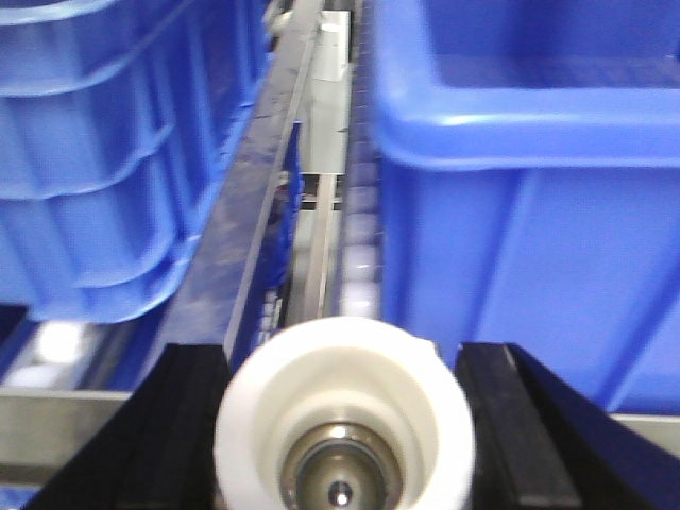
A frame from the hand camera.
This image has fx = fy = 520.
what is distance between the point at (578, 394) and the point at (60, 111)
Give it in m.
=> Between the point at (578, 394) and the point at (60, 111), the distance is 0.214m.
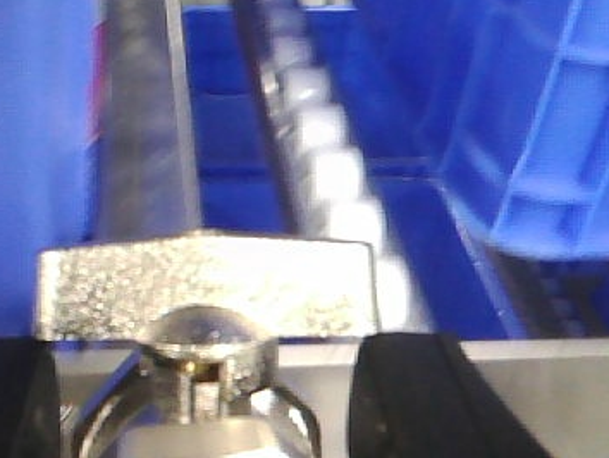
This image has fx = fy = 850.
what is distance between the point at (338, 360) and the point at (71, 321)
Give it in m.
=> Between the point at (338, 360) and the point at (71, 321), the distance is 0.193m.
